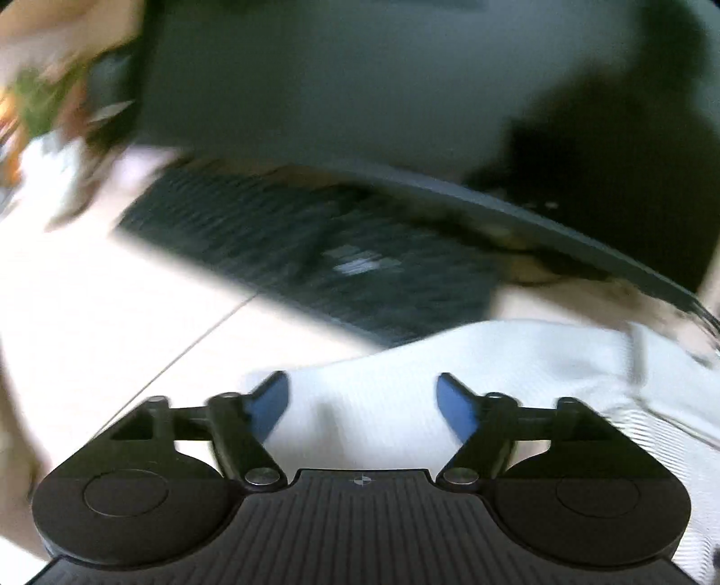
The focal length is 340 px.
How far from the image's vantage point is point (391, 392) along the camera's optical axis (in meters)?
0.217

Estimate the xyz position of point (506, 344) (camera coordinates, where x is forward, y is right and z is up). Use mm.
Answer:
(222, 104, -32)

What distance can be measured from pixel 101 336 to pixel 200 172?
23.0 centimetres

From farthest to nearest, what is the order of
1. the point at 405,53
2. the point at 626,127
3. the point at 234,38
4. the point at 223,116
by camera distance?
the point at 223,116 → the point at 234,38 → the point at 405,53 → the point at 626,127

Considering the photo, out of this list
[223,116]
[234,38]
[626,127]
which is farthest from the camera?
[223,116]

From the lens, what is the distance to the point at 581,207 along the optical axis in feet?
0.678

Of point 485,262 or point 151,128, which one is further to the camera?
point 151,128

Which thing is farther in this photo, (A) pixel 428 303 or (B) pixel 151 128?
(B) pixel 151 128

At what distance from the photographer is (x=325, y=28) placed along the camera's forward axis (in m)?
0.216

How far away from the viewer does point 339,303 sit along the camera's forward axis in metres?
0.254

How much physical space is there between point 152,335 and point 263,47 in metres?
0.272

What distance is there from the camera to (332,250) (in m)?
0.280

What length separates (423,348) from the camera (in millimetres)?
227

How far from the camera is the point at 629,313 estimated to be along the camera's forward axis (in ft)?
1.036

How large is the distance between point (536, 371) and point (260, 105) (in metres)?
0.324

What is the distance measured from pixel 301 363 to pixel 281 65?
0.842 feet

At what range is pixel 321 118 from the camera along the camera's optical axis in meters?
0.262

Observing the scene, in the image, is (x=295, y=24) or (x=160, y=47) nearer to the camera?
(x=295, y=24)

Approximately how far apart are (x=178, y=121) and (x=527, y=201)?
14.89 inches

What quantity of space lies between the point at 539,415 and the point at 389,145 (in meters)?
0.229

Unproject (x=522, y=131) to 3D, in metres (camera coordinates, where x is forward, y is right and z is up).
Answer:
(0.202, 0.117, 0.119)

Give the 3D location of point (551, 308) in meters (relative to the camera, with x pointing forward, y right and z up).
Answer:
(0.306, 0.194, -0.011)

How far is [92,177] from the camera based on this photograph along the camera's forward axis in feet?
1.322
